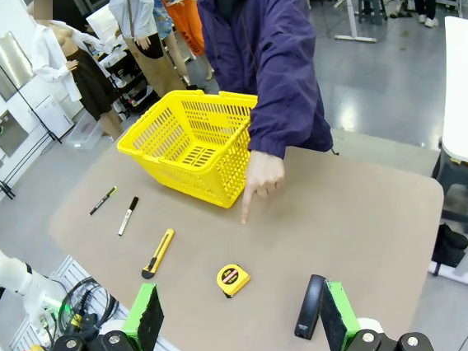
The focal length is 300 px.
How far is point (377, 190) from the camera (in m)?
0.65
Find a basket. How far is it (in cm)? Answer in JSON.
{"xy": [190, 139], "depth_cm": 95.2}
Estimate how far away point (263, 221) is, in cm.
70.4
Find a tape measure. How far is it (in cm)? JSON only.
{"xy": [232, 277], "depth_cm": 61.1}
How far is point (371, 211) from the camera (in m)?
0.62
